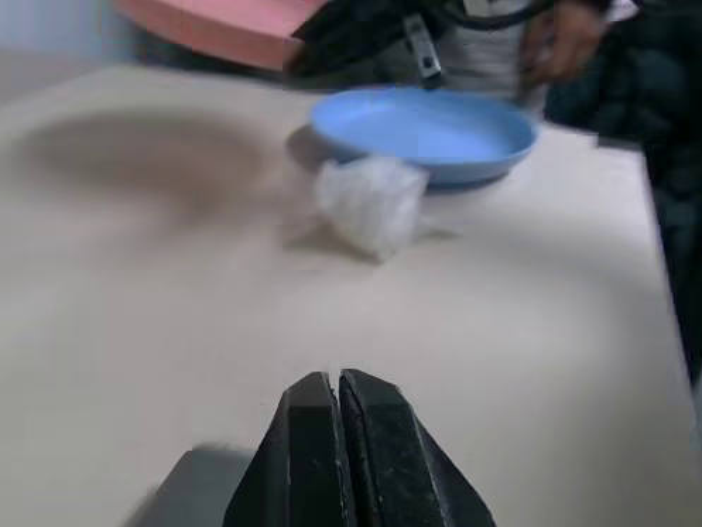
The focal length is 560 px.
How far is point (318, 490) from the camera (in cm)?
6.4
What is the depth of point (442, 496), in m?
0.06
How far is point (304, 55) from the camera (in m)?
0.33
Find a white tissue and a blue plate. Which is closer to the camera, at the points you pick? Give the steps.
White tissue: pixel (369, 197), depth ≈ 31.1 cm
Blue plate: pixel (469, 139), depth ≈ 49.1 cm
Depths: 31.1 < 49.1
Closer to the camera: white tissue
